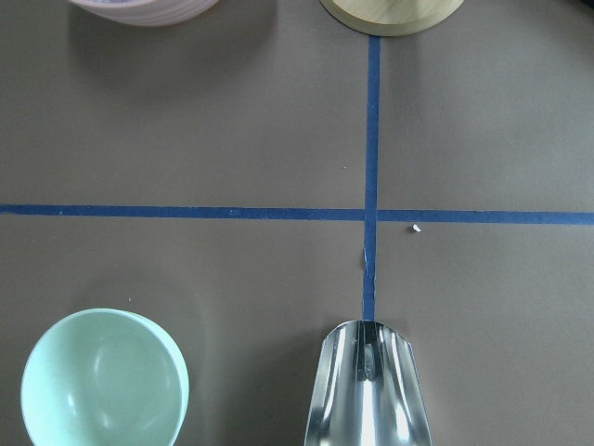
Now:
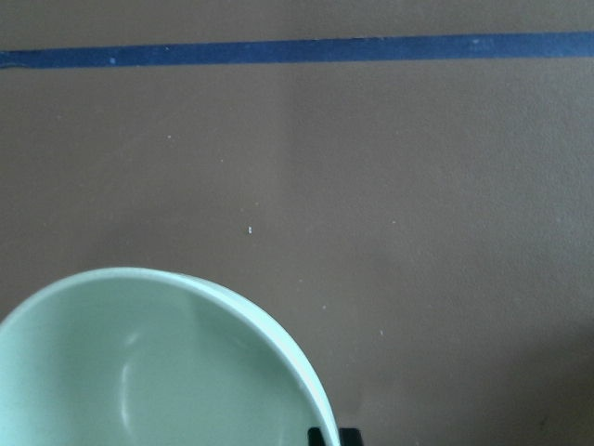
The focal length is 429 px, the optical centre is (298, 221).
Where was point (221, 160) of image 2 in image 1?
[115, 264]
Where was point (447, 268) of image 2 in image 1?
[218, 316]
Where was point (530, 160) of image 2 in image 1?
[253, 266]
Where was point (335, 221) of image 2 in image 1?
[168, 295]
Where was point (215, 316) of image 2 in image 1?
[111, 342]
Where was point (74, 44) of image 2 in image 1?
[40, 203]
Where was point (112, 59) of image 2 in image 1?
[60, 212]
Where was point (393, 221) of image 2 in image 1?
[195, 295]
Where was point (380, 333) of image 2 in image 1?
[189, 347]
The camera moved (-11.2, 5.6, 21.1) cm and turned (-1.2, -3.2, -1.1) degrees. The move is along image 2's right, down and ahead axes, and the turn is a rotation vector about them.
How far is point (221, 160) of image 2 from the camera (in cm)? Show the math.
Match in image 1: (115, 264)
Lens distortion: small
Without the rotation = (115, 264) rotated by (1.2, 3.2, 1.1) degrees = (142, 251)
Parallax in y = 251 - 160 = 91 px
Pixels from centre = 251 - 221 = 30 px
Depth = (focal length * move down - pixels from centre * move ahead) / parallax = (429 * 5.6 - 30 * 21.1) / 91 = (2402.4 - 633) / 91 = 1769.4 / 91 = 19.4 cm
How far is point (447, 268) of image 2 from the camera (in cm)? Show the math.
Match in image 1: (218, 316)
Lens distortion: small
Without the rotation = (218, 316) rotated by (1.2, 3.2, 1.1) degrees = (241, 305)
Parallax in x = 241 - 447 = -206 px
Pixels from centre = 241 - 298 = -57 px
Depth = (focal length * move right - pixels from centre * move ahead) / parallax = (429 * (-11.2) - (-57) * 21.1) / (-206) = (-4804.8 - (-1202.7)) / (-206) = -3602.1 / (-206) = 17.5 cm
